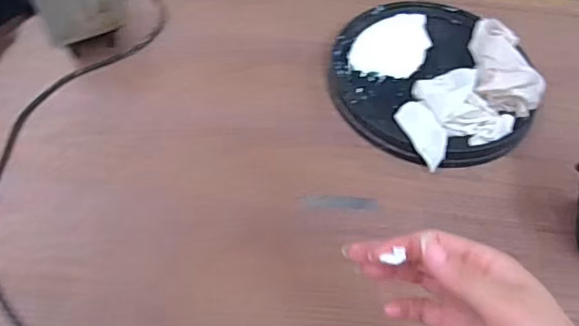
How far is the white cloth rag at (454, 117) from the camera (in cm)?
78.6
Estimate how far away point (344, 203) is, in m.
0.763
